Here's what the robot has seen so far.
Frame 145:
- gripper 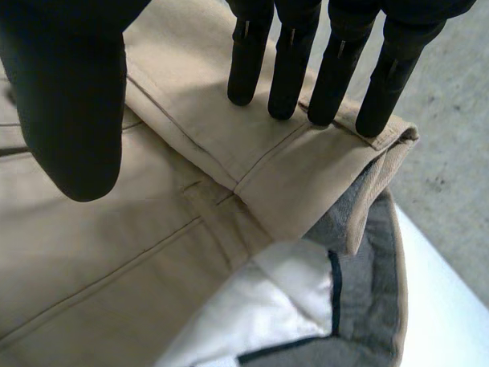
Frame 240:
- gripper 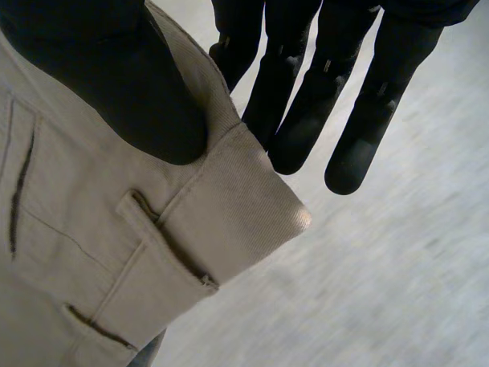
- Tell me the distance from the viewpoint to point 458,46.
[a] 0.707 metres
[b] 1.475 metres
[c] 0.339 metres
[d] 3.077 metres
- [a]
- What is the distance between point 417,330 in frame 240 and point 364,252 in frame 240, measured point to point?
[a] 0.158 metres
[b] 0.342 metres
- [a]
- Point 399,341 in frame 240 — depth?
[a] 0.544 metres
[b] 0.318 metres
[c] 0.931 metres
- [a]
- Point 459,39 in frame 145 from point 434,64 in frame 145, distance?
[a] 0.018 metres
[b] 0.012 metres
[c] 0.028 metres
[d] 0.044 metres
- [d]
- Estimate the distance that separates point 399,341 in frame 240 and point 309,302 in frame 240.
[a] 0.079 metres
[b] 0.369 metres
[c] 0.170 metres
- [c]
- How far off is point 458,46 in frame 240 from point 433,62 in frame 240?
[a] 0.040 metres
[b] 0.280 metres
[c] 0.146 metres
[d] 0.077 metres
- [d]
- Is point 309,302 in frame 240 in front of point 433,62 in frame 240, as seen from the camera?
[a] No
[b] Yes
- [b]
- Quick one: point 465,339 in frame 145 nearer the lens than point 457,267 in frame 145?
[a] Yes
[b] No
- [a]
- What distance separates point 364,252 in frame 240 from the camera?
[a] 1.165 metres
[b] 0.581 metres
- [b]
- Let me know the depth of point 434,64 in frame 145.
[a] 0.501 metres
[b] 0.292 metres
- [a]
